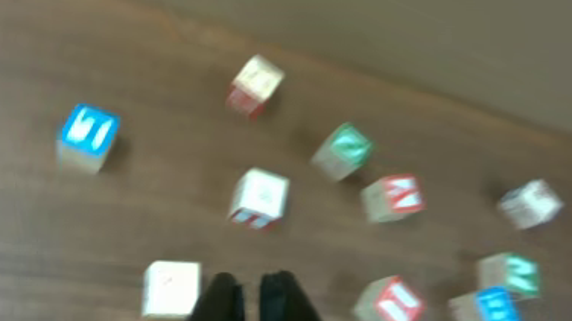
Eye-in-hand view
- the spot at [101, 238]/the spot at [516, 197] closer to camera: spot at [101, 238]
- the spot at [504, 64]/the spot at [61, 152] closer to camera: spot at [61, 152]
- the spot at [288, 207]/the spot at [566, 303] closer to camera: spot at [288, 207]
